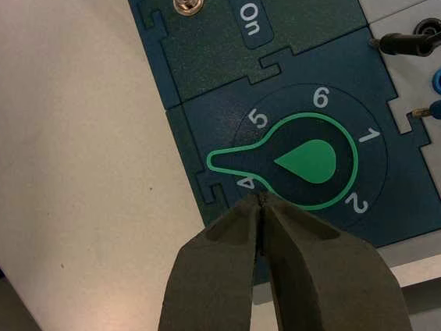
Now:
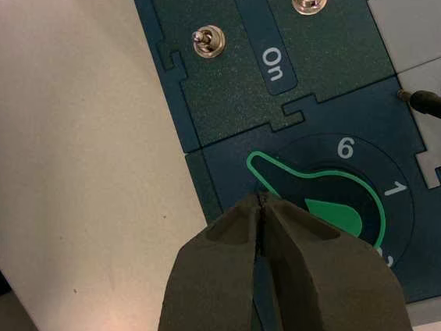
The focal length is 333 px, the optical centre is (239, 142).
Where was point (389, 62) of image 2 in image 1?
[361, 13]
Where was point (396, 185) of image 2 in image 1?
[370, 132]
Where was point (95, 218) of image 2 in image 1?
[81, 190]
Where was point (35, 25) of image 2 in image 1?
[21, 1]
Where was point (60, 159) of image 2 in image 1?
[46, 133]
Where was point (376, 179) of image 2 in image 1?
[350, 126]
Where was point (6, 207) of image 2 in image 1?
out of view
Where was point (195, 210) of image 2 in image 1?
[179, 174]
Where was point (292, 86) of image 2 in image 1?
[268, 39]
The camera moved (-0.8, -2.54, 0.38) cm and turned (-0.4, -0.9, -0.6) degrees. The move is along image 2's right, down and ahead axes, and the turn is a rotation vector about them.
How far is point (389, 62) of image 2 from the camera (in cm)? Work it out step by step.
In image 1: (361, 13)
Lens distortion: small
Corrected for the turn = (361, 13) rotated by (0.4, 0.9, 0.6) degrees = (369, 11)
Shift in y = 11 - 62 = -51 px
Pixels from centre = 11 - 142 = -131 px
Depth = (focal length * move down - pixels from centre * move ahead) / shift = (333 * (-2.54) - (-131) * 0.38) / (-51) = (-845.82 - (-49.78)) / (-51) = -796.04 / (-51) = 15.6 cm
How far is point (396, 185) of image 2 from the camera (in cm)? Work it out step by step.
In image 1: (370, 132)
Lens distortion: small
Corrected for the turn = (370, 132) rotated by (0.4, 0.9, 0.6) degrees = (376, 131)
Shift in y = 131 - 185 = -54 px
Pixels from centre = 131 - 142 = -11 px
Depth = (focal length * move down - pixels from centre * move ahead) / shift = (333 * (-2.54) - (-11) * 0.38) / (-54) = (-845.82 - (-4.18)) / (-54) = -841.64 / (-54) = 15.6 cm
